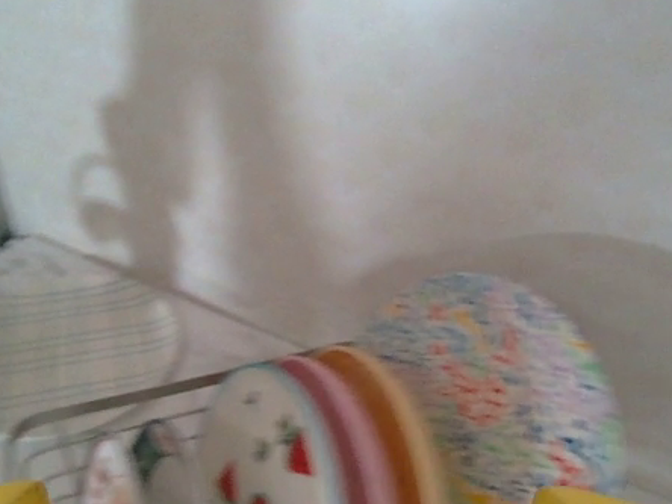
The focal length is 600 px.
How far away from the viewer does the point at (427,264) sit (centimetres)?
I'd say 54 cm.
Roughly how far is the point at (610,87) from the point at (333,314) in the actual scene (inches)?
They're about 13 in apart.
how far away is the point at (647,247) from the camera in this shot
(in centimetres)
That's 45 cm.
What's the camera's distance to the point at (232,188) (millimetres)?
It's 600 mm away.
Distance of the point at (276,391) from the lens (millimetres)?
Maybe 393 mm.
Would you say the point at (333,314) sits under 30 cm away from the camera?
No
